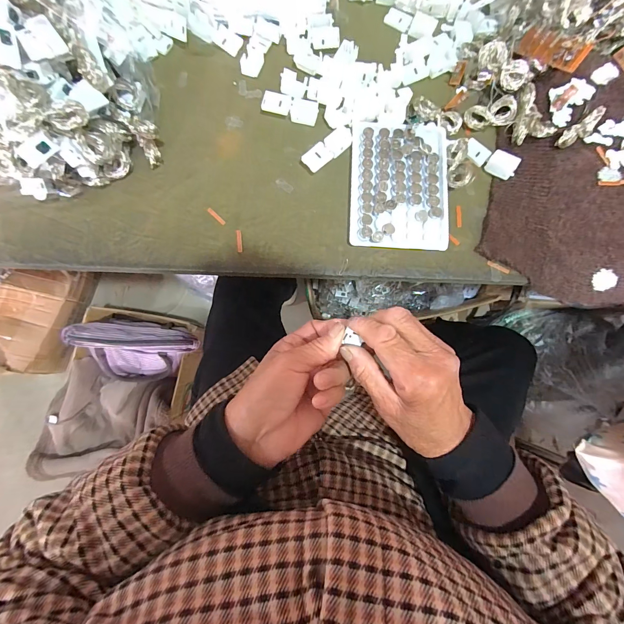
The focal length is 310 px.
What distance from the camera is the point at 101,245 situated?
288mm

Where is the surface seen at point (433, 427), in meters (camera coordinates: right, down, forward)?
(0.089, 0.085, 0.226)

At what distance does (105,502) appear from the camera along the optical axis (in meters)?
0.215

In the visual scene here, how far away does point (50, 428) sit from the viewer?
72.3 centimetres

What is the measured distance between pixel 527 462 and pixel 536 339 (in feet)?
2.264

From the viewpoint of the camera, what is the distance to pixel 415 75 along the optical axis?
0.321m

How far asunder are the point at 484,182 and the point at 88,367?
3.047ft

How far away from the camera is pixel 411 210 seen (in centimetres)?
29.9

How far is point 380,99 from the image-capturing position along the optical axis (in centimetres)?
31.4

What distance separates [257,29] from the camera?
0.321 meters

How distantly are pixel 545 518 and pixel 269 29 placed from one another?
508 mm

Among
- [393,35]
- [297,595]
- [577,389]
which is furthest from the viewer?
[577,389]

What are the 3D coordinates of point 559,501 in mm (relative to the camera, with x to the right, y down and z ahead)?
(191, 147, 238)

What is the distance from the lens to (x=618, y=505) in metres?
0.498

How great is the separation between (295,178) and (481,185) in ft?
0.607

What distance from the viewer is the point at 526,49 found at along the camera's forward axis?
31.2cm

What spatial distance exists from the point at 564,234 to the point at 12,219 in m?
0.525

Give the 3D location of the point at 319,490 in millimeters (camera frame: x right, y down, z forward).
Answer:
(7, 153, 264)

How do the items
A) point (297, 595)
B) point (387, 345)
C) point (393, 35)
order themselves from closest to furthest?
point (297, 595), point (387, 345), point (393, 35)

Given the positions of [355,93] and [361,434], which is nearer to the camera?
[355,93]

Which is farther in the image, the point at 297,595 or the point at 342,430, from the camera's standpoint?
the point at 342,430

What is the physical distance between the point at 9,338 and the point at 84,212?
2.351 feet

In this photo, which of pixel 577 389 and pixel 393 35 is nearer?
pixel 393 35
